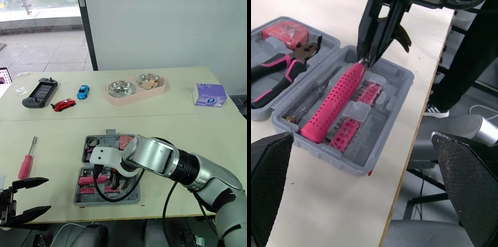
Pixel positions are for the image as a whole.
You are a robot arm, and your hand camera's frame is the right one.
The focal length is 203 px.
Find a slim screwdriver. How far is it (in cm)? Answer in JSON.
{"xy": [310, 100], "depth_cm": 24.8}
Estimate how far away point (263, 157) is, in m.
0.069
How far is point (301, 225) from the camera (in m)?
0.169
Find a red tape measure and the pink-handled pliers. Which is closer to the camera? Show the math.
Red tape measure: pixel (284, 33), depth: about 31.2 cm
Pink-handled pliers: pixel (256, 72), depth: about 25.5 cm
Depths: 25.5 < 31.2
Closer to the camera: pink-handled pliers
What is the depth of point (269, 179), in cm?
7.2
